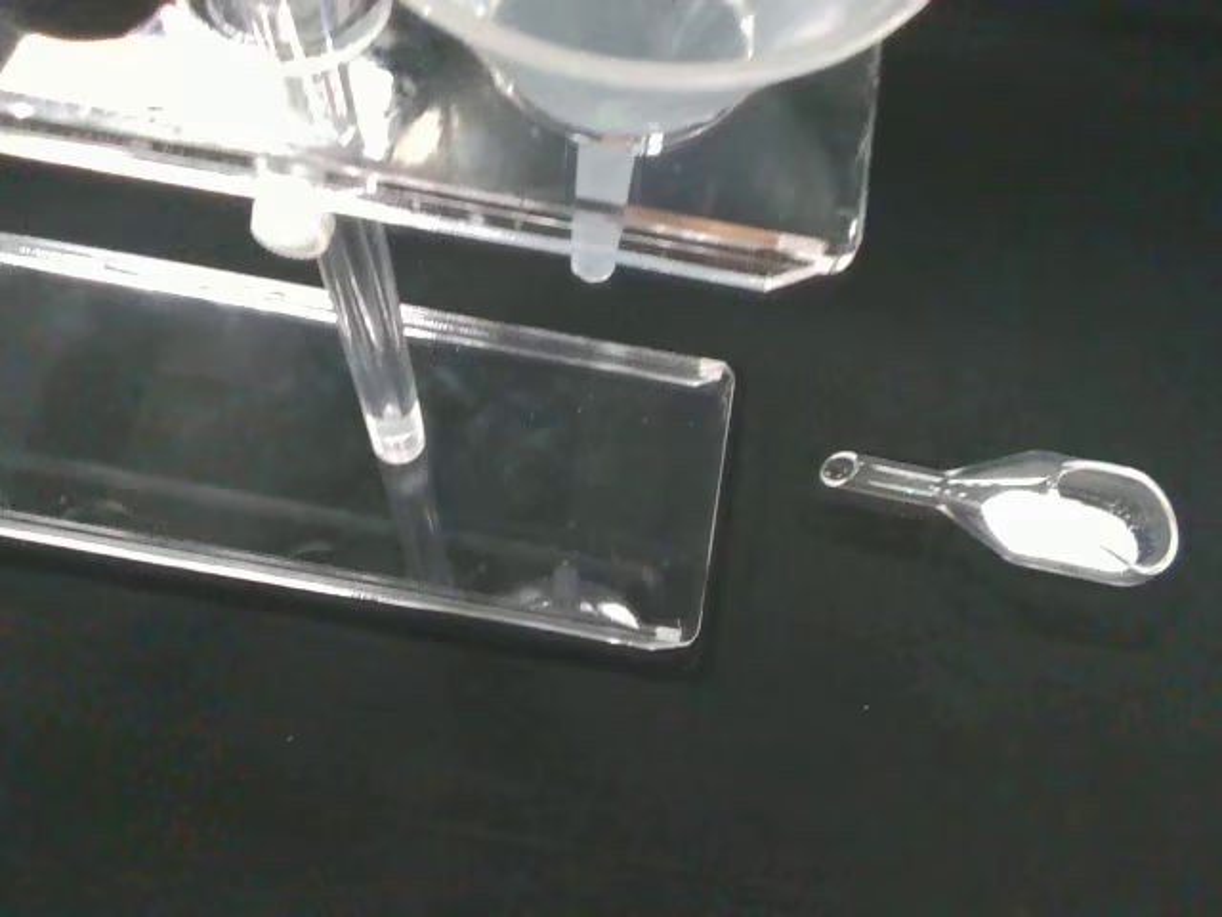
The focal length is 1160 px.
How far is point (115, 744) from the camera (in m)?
0.318
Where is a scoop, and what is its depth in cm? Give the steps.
Location: (1043, 512)
Edges: (822, 467), (1178, 538)
Span in the image = sqrt((1178 - 822)**2 + (538 - 467)**2) = 363 px
Physical span ~ 10.6 cm
Depth = focal length * physical span / span in the image = 1160 * 10.6 / 363 = 33.9 cm
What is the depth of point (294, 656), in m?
0.331
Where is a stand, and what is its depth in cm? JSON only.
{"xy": [384, 461], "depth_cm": 35.6}
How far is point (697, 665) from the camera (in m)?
0.338
